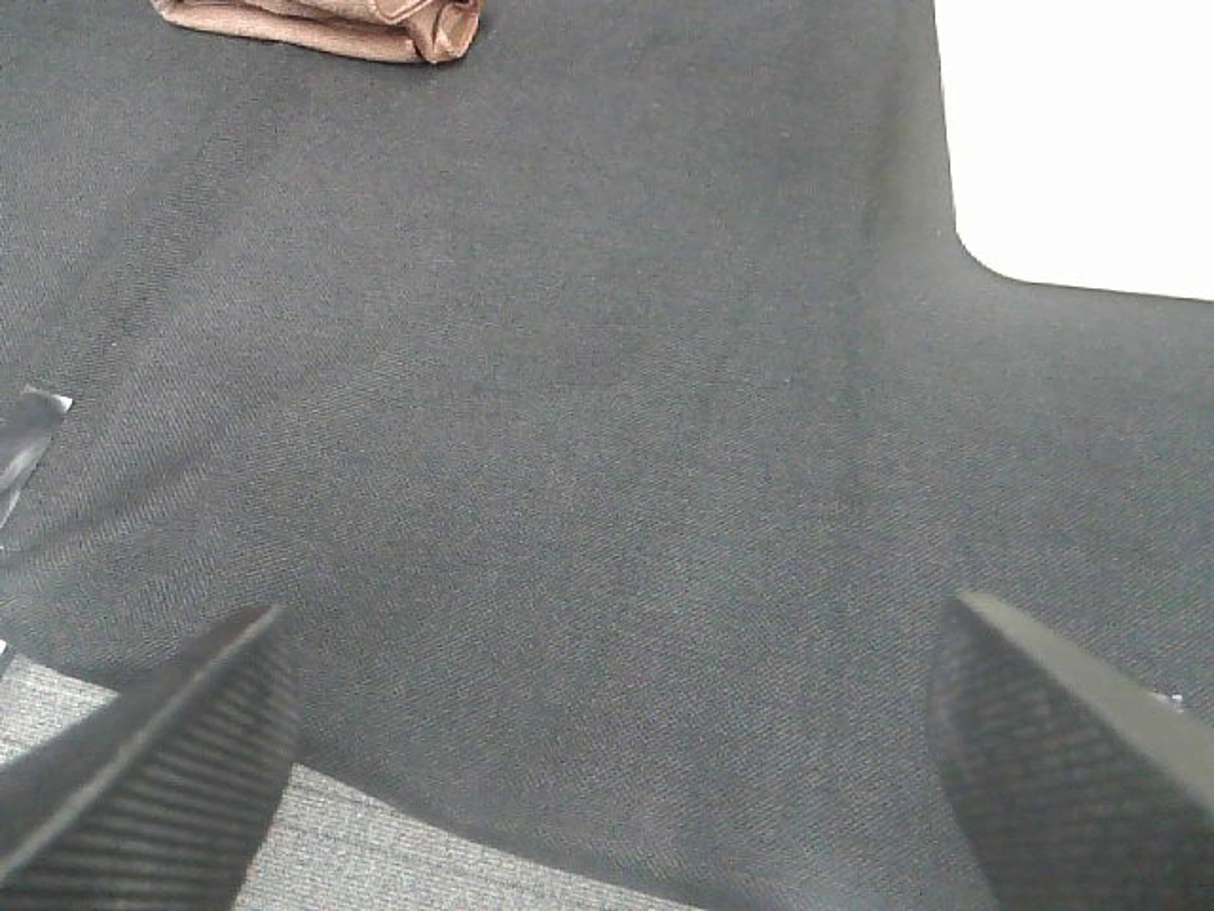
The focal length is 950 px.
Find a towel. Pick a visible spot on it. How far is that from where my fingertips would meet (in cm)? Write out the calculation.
Where the fingertips would meet: pixel (608, 669), depth ≈ 12.0 cm
Towel: pixel (325, 29), depth ≈ 52.2 cm
Ahead = object depth - fingertip depth = 52.2 - 12.0 = 40.2 cm
Right of the fingertips ≈ -15.4 cm
Down from the fingertips ≈ -24.6 cm
Distance = √(ahead² + right² + down²) = √(40.2² + (-15.4)² + (-24.6)²) = 49.6 cm
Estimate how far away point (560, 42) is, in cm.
52.9
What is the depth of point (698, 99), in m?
0.505
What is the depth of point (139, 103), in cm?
49.5
